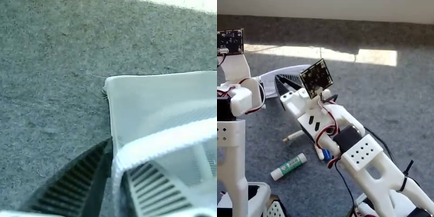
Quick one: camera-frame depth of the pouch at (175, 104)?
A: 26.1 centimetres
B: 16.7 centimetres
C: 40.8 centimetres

A: 26.1 centimetres

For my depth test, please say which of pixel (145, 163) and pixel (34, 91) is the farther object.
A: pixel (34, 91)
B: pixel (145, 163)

A: pixel (34, 91)

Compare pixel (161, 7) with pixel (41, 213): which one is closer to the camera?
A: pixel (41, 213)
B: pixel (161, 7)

A: pixel (41, 213)

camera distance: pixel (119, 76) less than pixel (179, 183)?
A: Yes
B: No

B: No

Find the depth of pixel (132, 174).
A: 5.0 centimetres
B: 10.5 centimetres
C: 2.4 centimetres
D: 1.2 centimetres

B: 10.5 centimetres

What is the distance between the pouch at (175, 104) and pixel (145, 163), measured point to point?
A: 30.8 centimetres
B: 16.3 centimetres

B: 16.3 centimetres

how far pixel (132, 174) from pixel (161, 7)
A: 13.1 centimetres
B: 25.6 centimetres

B: 25.6 centimetres

